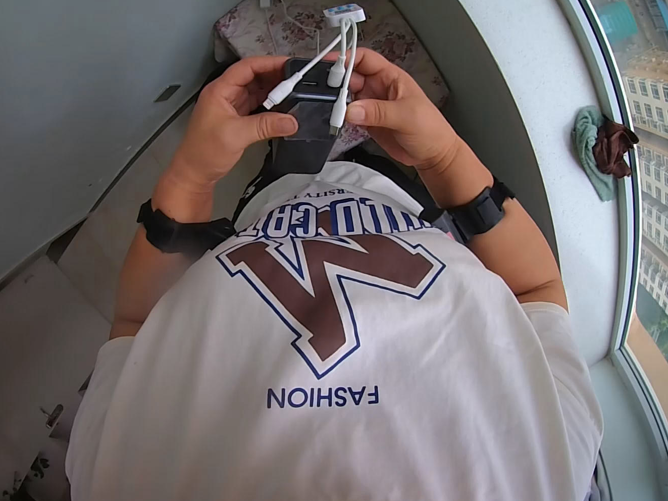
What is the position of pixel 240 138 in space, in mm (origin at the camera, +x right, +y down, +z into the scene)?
(-71, -88, 223)

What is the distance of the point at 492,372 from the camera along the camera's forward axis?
167mm

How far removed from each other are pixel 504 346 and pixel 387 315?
8.5 cm

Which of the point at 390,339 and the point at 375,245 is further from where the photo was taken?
the point at 375,245

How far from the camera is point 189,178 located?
9.60 inches

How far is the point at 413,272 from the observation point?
212 mm

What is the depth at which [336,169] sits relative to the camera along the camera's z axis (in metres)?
0.41

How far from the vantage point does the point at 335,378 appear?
0.17 meters

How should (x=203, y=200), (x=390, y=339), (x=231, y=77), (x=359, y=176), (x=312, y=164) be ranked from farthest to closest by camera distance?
(x=359, y=176) → (x=312, y=164) → (x=203, y=200) → (x=231, y=77) → (x=390, y=339)

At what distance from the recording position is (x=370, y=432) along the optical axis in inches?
5.99

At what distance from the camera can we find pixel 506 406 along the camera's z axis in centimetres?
15.2

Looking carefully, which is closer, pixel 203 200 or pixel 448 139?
pixel 448 139

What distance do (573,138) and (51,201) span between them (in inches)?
58.60

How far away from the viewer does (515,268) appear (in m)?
0.27

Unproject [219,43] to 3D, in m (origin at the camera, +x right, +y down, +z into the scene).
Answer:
(-0.298, -0.577, 0.674)

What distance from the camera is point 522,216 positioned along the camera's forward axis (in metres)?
0.27

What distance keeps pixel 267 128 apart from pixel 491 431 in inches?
10.31

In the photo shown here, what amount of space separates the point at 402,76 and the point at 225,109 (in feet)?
0.50

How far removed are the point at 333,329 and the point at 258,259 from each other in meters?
0.08

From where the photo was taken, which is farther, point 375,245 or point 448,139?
point 448,139

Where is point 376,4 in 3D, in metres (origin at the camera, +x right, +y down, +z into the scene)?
(0.124, -0.584, 0.563)

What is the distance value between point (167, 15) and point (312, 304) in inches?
31.96

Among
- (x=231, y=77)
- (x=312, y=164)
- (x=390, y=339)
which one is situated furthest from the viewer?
(x=312, y=164)
